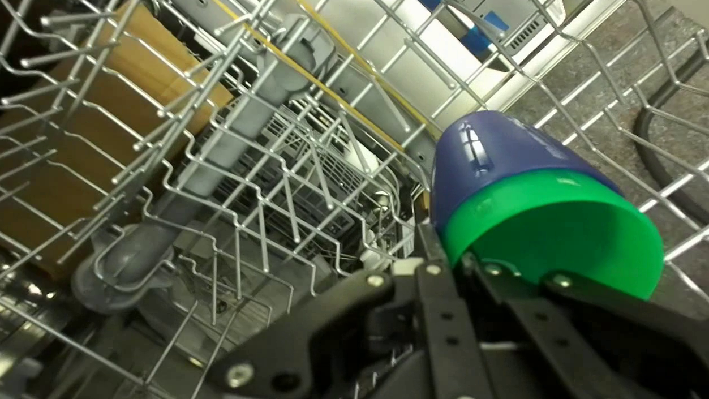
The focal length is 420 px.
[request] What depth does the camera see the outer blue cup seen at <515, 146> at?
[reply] The distance from the camera to the outer blue cup seen at <515, 146> is 6.3 inches.
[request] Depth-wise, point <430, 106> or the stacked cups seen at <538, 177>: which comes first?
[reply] Looking at point <430, 106> and the stacked cups seen at <538, 177>, what sits nearer the lens is the stacked cups seen at <538, 177>.
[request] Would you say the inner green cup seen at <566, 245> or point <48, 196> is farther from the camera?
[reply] Of the inner green cup seen at <566, 245> and point <48, 196>, the more distant from the viewpoint is point <48, 196>.
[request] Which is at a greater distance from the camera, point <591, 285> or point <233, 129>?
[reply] Between point <591, 285> and point <233, 129>, the more distant from the lens is point <233, 129>.
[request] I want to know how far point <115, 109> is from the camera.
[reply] Looking through the camera, point <115, 109> is about 13.8 inches away.
